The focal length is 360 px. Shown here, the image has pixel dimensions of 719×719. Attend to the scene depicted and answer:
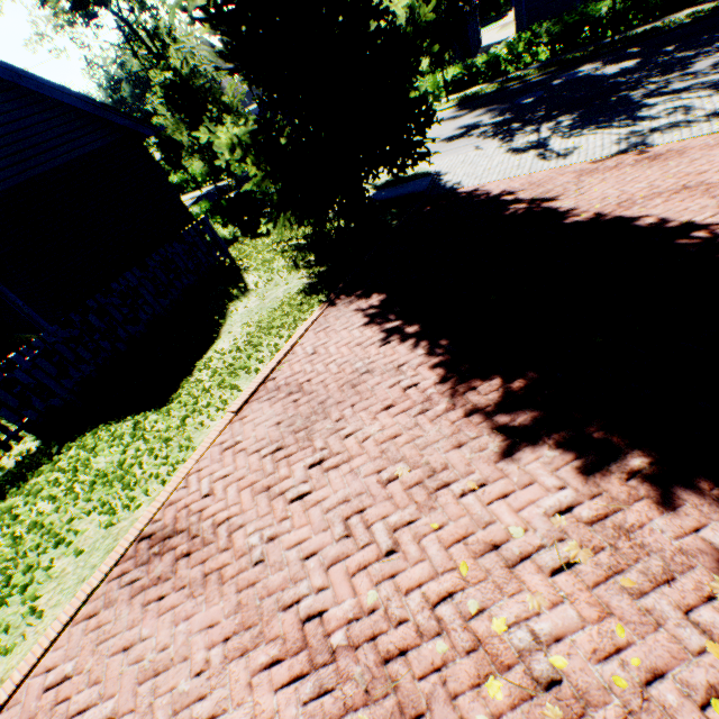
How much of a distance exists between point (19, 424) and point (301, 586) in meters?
6.83

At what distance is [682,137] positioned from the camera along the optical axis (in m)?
8.61

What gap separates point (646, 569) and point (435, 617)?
1487 mm

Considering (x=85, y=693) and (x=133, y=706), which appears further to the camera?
(x=85, y=693)

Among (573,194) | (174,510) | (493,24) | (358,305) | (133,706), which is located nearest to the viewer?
(133,706)

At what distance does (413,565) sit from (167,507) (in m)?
3.23

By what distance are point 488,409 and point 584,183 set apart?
7.42 m

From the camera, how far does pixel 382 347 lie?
5605 millimetres

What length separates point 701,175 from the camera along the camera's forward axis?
675cm

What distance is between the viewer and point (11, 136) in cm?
861

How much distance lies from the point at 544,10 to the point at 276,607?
1488 inches

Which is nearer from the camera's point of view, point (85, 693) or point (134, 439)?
point (85, 693)

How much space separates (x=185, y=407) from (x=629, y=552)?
20.4ft

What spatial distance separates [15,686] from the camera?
3373mm

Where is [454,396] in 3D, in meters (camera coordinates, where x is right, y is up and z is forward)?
(1.13, -0.44, 4.29)

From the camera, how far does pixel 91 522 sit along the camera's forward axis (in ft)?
15.6

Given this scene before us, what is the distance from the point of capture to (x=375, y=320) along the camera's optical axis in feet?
20.8

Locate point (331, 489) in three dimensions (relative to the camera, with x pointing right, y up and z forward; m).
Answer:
(-0.29, -1.39, 3.84)

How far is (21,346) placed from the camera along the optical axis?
12.2 m

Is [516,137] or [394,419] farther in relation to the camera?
[516,137]

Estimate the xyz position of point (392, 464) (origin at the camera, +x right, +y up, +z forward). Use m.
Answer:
(0.35, -1.12, 3.82)

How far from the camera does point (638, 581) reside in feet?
7.89

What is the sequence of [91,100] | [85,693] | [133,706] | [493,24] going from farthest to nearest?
[493,24]
[91,100]
[85,693]
[133,706]
